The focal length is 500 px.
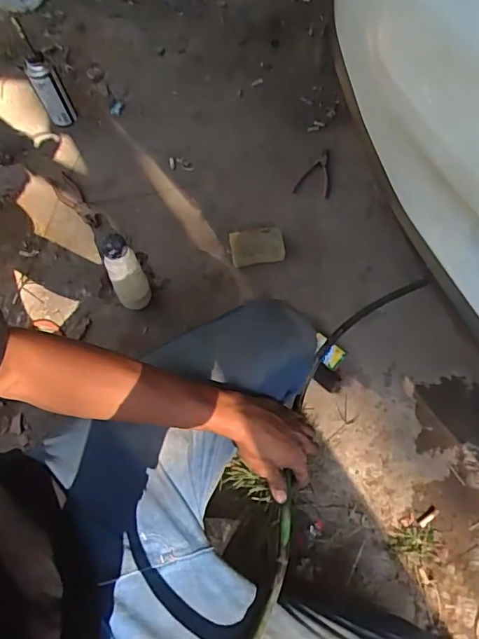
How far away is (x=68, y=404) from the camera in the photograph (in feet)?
1.73

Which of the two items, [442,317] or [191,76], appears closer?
[442,317]

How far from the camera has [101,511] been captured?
22.09 inches

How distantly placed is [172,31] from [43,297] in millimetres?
943

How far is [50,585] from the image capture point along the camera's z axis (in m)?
0.45

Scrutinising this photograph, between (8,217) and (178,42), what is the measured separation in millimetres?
720

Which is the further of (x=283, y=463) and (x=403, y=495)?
(x=403, y=495)

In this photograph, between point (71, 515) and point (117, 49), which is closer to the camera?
point (71, 515)

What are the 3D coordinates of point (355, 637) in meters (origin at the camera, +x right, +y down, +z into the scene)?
(0.134, 0.367, 0.575)

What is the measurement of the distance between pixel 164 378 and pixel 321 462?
14.63 inches

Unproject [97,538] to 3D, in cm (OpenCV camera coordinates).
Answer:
(-15.7, 24.2, 55.1)

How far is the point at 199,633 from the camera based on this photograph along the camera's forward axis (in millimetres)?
517

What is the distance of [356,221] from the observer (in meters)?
1.05

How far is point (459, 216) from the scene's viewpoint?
1.362ft

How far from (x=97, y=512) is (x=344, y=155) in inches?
35.68

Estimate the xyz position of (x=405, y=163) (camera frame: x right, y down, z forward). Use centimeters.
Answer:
(14.6, -13.7, 43.7)

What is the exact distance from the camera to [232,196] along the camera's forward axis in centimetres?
115.1

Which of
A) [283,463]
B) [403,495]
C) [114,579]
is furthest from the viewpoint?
[403,495]

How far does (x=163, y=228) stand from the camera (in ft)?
3.61

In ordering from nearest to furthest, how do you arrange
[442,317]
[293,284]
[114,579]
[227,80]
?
[114,579]
[442,317]
[293,284]
[227,80]

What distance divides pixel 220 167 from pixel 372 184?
0.37 meters

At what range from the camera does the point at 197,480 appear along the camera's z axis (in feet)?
2.01

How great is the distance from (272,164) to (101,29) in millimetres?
793
